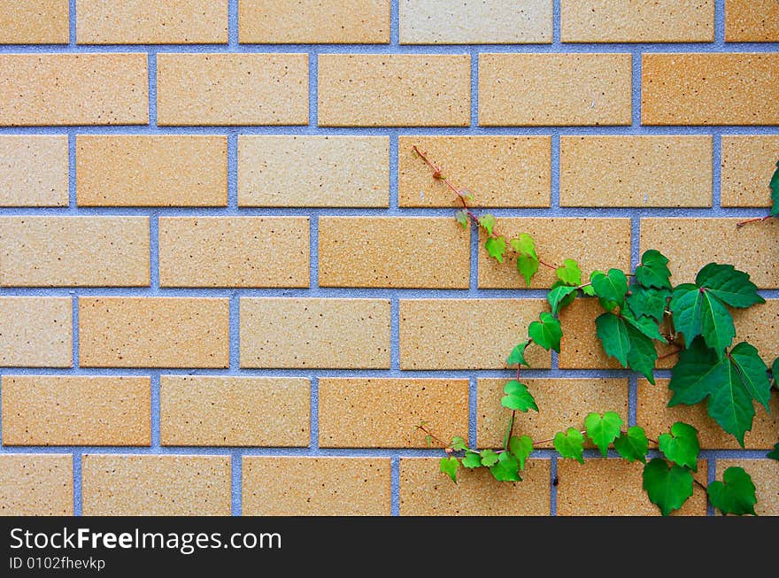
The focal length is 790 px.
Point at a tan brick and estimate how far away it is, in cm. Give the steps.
Location: (557, 248)
Edge pixels: (479, 262), (629, 235)
Span in the image = √((629 - 479)² + (262 - 235)²) = 152 px
Actual span ≈ 9.7 cm
Distance = focal length · actual span / span in the image = 790 · 9.7 / 152 = 50.4 cm
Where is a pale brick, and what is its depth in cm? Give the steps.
Location: (233, 88)
Edge pixels: (158, 88), (307, 90)
Span in the image = √((307 - 158)² + (90 - 88)²) = 149 px
Actual span ≈ 9.5 cm
Distance = focal length · actual span / span in the image = 790 · 9.5 / 149 = 50.4 cm
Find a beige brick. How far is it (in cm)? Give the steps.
Location: (553, 89)
Edge pixels: (479, 89), (629, 88)
Span in the image = √((629 - 479)² + (89 - 88)²) = 150 px
Actual span ≈ 9.5 cm
Distance = focal length · actual span / span in the image = 790 · 9.5 / 150 = 50.0 cm
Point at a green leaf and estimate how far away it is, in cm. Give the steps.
Location: (667, 484)
Edge pixels: (651, 460), (681, 506)
Span in the image = √((681 - 651)² + (506 - 460)²) = 55 px
Actual span ≈ 3.5 cm
Distance = focal length · actual span / span in the image = 790 · 3.5 / 55 = 50.3 cm
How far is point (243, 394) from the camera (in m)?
0.51
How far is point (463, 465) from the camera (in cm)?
50.5
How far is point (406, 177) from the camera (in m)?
0.51
